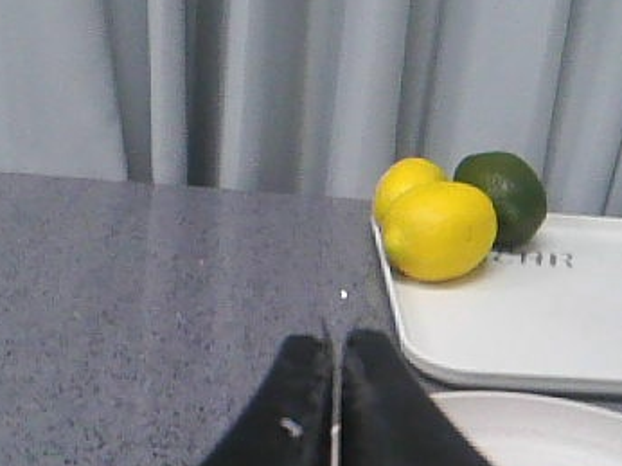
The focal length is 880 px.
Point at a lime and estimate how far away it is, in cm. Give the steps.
Position in the image: (502, 175)
Edge pixels: (482, 154), (532, 235)
Apparent size = √((532 − 482)² + (235 − 154)²) = 95 px
Physical size ≈ 7.0 cm
Depth = focal length × physical size / apparent size = 880 × 7.0 / 95 = 64.8 cm
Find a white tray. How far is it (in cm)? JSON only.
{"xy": [613, 306], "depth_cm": 55.8}
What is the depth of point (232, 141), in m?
0.75
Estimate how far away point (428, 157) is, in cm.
77.8
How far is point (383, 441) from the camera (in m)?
0.09
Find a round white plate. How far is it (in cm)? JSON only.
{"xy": [525, 432], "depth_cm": 38.2}
